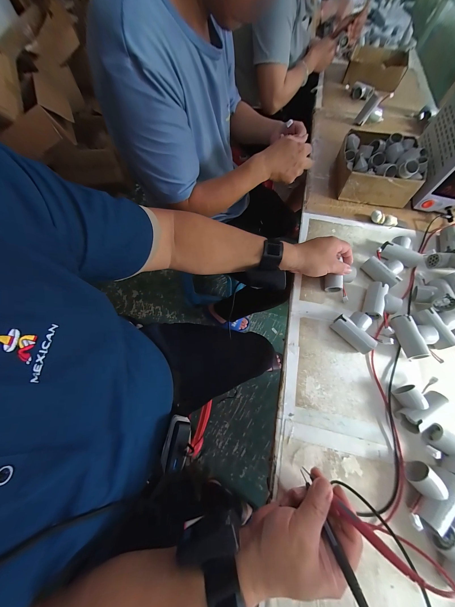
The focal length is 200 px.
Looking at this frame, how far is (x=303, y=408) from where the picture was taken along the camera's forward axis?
337 millimetres

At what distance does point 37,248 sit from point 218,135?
0.531 m

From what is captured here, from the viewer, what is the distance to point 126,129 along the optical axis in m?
0.372

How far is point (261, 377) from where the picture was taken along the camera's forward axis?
1.058 metres

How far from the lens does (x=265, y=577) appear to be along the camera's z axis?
8.17 inches

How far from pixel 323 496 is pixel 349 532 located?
3.4cm

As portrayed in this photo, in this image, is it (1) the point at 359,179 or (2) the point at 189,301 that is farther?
(2) the point at 189,301

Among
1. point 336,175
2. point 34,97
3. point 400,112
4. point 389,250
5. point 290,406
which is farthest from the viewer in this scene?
point 34,97

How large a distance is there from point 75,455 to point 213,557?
18.6cm

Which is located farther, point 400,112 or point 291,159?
point 400,112

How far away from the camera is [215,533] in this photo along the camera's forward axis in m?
0.223

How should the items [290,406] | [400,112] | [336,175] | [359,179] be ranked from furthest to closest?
[400,112]
[336,175]
[359,179]
[290,406]

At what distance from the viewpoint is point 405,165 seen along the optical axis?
458 mm

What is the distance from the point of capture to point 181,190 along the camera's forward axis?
1.578 ft

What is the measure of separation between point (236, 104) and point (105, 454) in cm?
96.1

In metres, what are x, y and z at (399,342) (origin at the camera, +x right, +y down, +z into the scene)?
(0.315, 0.071, 0.370)

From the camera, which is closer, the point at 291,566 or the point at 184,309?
the point at 291,566

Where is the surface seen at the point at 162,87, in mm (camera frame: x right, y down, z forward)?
(-111, -367, 343)

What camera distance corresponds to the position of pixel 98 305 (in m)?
0.233

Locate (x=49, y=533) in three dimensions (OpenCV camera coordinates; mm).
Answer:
(-166, 215, 189)

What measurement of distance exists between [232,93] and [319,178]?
36.6cm

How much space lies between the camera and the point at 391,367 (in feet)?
1.211

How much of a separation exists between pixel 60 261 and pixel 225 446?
103.5cm
